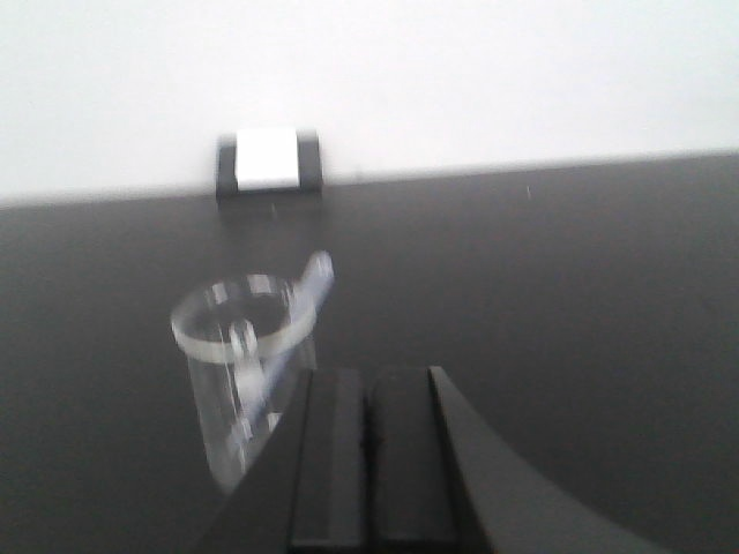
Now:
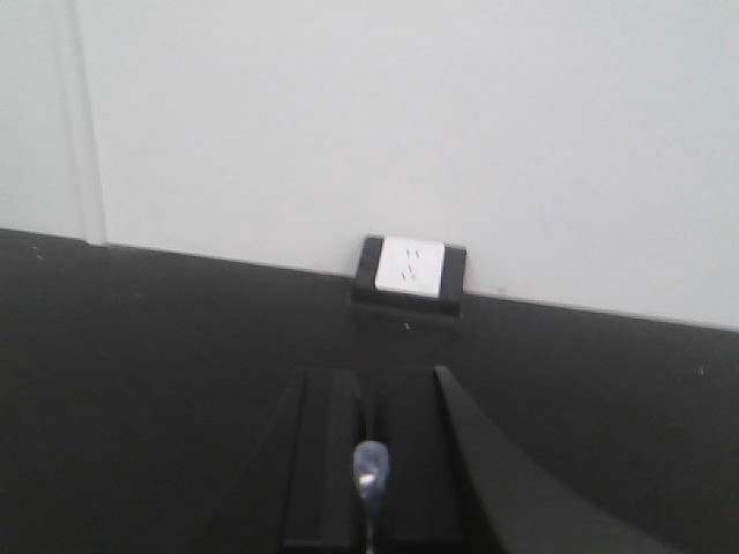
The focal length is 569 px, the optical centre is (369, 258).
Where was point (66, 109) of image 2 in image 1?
out of view
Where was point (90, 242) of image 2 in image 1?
out of view
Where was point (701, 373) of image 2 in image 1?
[529, 196]
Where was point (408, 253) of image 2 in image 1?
[263, 148]
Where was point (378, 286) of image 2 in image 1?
[240, 187]
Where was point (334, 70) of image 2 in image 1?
out of view
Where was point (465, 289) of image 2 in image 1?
[324, 174]
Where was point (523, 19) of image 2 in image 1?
out of view
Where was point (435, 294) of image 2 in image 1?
[296, 184]
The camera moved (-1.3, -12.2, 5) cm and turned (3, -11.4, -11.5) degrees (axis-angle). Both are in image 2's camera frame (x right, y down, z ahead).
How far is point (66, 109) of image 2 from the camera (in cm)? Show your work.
In image 1: out of view, so can't triangulate
Estimated depth ≈ 85.6 cm
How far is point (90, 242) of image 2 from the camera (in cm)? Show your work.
In image 1: out of view, so can't triangulate
Estimated depth ≈ 92.4 cm
